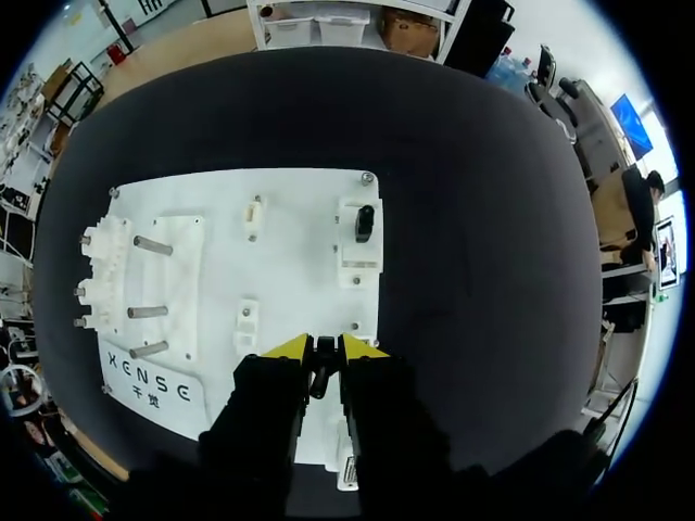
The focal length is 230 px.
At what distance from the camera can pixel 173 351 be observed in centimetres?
14.1

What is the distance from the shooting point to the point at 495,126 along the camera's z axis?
21.1 cm

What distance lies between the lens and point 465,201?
188 millimetres

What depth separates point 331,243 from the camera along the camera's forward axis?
6.56 inches

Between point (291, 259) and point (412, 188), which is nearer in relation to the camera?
point (291, 259)

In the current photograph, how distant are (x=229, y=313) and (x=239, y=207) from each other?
0.08 m

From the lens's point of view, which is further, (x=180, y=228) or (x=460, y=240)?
(x=460, y=240)

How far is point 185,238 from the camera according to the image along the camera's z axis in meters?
0.16

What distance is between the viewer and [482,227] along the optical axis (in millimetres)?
184

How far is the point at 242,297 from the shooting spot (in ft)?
0.52

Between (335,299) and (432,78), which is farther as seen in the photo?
(432,78)

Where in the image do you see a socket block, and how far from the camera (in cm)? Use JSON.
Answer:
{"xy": [363, 226], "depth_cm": 12.5}

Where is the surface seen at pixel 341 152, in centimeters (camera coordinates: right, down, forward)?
(0.6, -8.9, 19.0)

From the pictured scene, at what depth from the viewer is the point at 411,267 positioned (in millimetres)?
175

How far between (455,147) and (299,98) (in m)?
0.17

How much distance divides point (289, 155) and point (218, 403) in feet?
0.73

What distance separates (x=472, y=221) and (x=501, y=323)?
0.336 ft

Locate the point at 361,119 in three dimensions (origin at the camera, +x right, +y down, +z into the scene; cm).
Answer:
(2.6, -13.1, 19.8)

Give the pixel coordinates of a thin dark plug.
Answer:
(324, 368)
